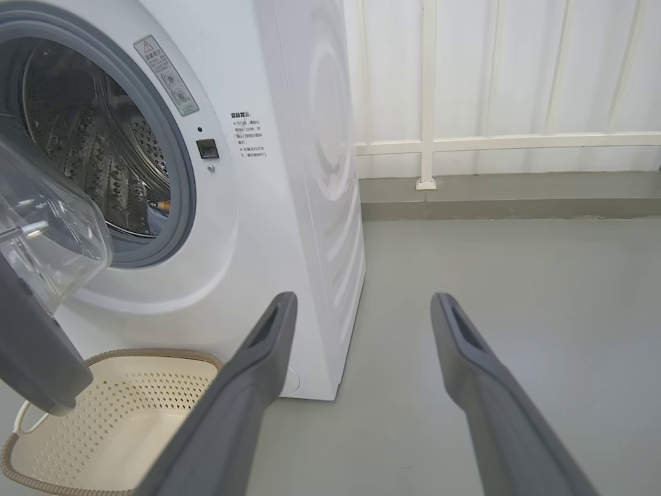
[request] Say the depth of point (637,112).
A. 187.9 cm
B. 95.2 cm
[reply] B
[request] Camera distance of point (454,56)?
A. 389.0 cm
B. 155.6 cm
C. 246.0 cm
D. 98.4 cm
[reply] D
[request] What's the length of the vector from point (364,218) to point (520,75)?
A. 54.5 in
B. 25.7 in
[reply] B
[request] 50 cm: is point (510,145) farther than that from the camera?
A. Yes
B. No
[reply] A
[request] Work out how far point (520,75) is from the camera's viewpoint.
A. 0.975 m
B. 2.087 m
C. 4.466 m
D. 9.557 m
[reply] A
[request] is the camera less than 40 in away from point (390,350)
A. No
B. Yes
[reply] B
